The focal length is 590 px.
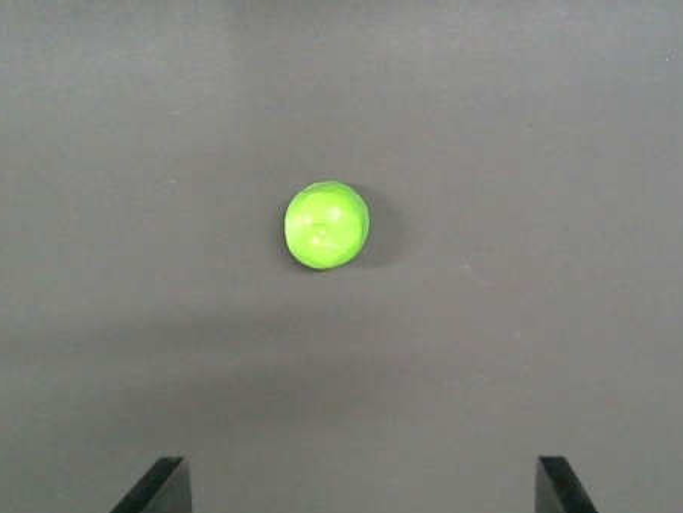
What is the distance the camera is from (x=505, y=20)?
1.706ft

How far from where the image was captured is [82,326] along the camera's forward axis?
0.609m

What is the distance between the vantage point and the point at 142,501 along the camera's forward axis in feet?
0.424

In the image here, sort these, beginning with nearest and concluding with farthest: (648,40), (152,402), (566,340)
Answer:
(648,40)
(566,340)
(152,402)

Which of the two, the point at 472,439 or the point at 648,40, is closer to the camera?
the point at 648,40

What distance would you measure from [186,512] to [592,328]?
0.511 metres

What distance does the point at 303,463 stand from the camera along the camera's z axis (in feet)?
2.046

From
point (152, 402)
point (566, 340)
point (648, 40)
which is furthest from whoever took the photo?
point (152, 402)

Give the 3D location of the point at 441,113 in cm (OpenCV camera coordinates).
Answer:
(9.3, -13.2, 54.1)

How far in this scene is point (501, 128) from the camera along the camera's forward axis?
1.768ft

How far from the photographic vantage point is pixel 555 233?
1.821 feet

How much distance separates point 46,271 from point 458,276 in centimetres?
40.4

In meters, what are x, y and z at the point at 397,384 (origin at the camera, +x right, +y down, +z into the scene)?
(0.058, 0.131, 0.598)

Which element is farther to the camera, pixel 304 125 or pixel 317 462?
pixel 317 462

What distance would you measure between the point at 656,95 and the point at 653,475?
0.395m

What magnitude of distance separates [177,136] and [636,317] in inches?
18.87

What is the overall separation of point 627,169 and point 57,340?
0.586 meters

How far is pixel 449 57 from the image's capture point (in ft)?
1.739

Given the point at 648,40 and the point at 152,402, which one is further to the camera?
the point at 152,402

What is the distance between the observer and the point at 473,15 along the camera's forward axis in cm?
52.1

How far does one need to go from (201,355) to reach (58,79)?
29.0 centimetres

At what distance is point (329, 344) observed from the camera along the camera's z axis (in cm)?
59.5

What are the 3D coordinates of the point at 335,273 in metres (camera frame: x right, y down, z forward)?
(-0.005, 0.016, 0.579)
